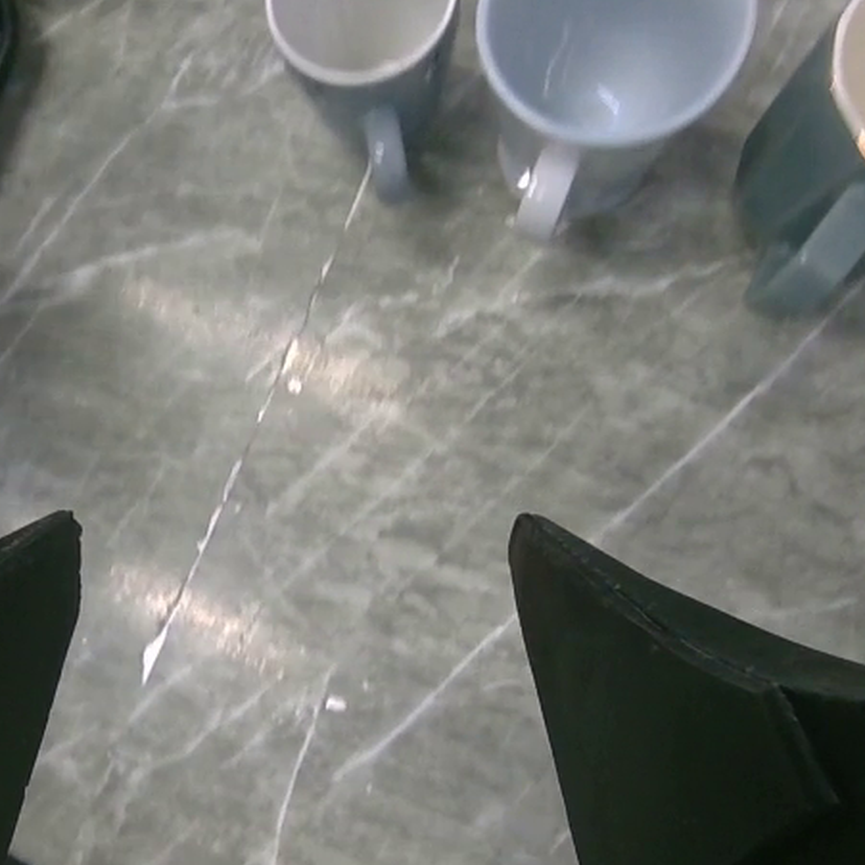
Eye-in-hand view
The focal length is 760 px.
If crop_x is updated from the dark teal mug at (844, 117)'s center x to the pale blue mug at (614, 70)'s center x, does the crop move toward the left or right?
left
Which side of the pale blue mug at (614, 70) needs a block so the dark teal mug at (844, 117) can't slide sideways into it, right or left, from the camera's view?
right
